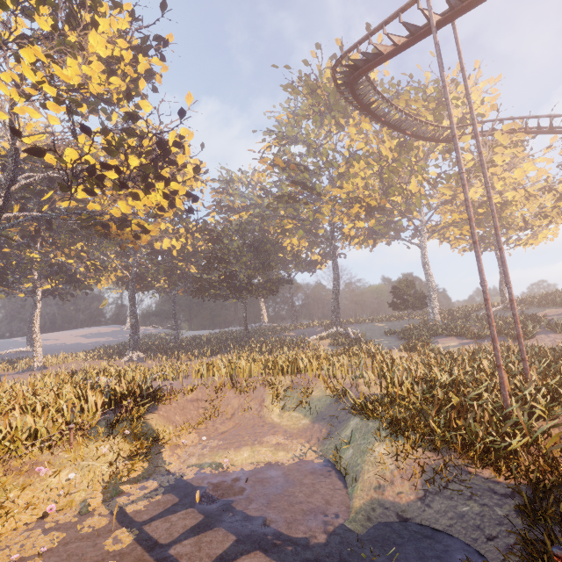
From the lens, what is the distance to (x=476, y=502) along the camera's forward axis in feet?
20.4

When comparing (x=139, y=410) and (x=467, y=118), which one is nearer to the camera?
(x=139, y=410)

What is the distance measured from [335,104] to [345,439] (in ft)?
148

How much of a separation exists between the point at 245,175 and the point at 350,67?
54194 mm

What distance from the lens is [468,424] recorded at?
7.97 m

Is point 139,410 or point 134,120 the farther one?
point 134,120

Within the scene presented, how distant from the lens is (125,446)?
31.5 feet

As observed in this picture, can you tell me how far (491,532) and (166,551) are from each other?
662cm

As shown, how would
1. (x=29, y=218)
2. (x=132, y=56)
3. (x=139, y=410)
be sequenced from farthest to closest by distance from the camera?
(x=132, y=56) > (x=29, y=218) > (x=139, y=410)

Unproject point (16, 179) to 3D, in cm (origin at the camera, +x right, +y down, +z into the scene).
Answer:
(-1815, -695, 1927)

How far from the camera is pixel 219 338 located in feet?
151

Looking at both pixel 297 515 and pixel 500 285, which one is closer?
pixel 297 515

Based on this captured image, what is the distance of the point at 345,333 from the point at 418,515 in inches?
1190

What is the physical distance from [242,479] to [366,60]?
2094 centimetres

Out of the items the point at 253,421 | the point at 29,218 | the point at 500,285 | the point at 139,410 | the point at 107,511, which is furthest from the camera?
the point at 500,285

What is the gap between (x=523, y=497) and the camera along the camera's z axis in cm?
571

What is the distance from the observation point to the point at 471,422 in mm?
8023

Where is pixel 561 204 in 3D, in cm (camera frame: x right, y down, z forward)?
(2758, -755, 2762)

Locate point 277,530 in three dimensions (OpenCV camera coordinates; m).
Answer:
(-0.07, 5.59, 6.29)

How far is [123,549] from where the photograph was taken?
6035 mm

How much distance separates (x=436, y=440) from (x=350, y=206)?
33.8 m

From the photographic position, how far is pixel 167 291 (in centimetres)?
5119

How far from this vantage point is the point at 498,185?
3177cm
